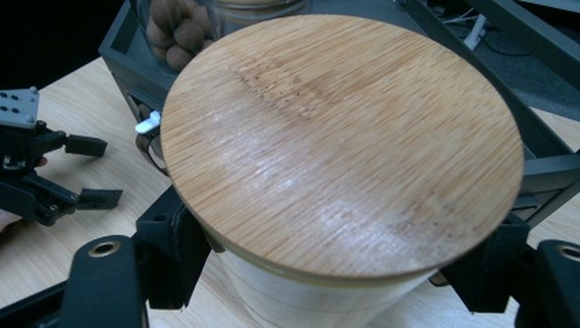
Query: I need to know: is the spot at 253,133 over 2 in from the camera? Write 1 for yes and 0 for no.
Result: 1
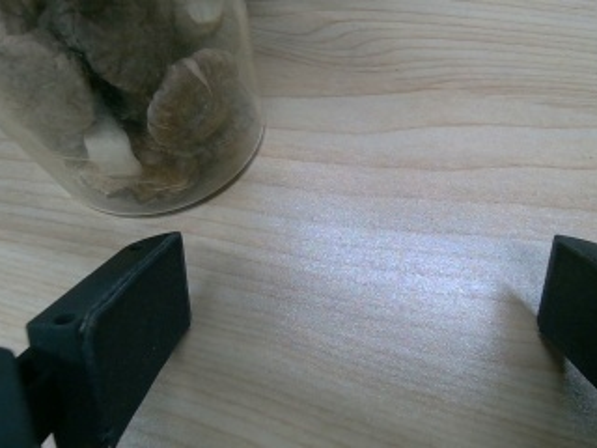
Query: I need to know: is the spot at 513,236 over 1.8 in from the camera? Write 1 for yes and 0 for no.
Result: 1
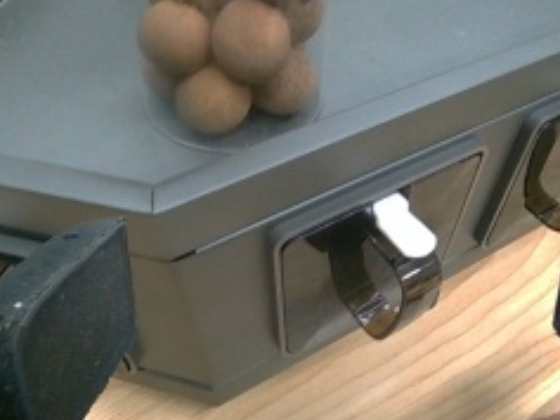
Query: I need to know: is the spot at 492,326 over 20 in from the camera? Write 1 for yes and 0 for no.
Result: 0
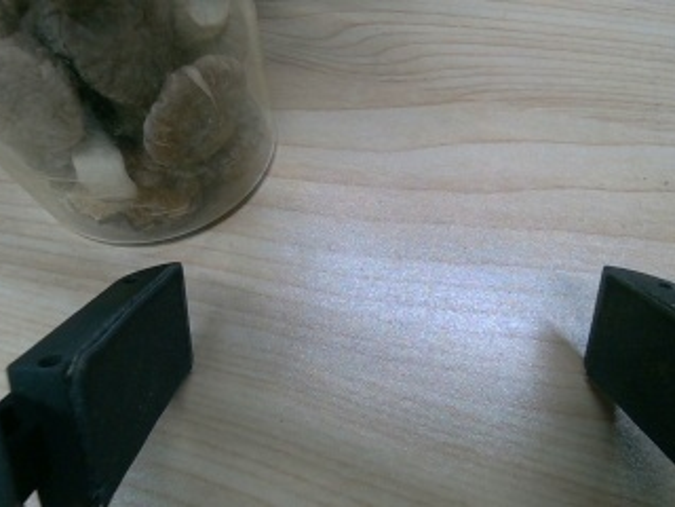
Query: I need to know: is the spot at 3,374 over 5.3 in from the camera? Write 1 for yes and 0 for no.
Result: 0
